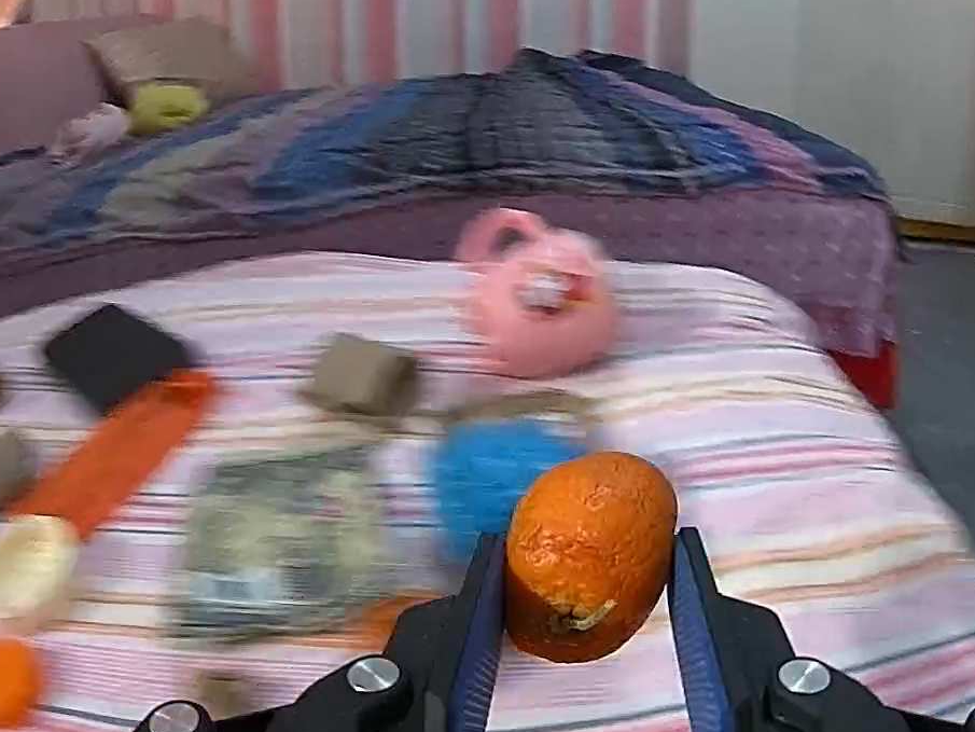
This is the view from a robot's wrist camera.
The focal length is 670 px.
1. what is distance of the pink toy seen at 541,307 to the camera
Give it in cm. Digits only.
35.0
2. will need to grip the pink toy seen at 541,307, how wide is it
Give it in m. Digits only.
0.076
